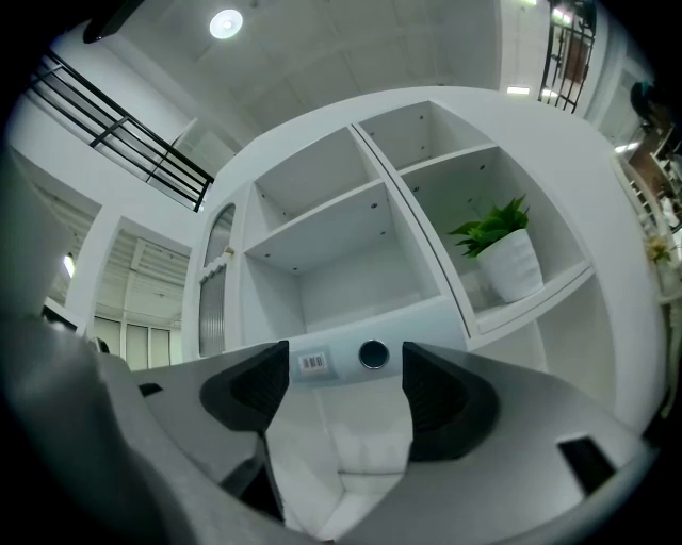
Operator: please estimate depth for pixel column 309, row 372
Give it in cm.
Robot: 15.6 cm
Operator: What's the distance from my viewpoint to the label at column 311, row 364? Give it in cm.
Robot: 15.7 cm
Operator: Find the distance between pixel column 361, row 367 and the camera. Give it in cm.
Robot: 14.2 cm
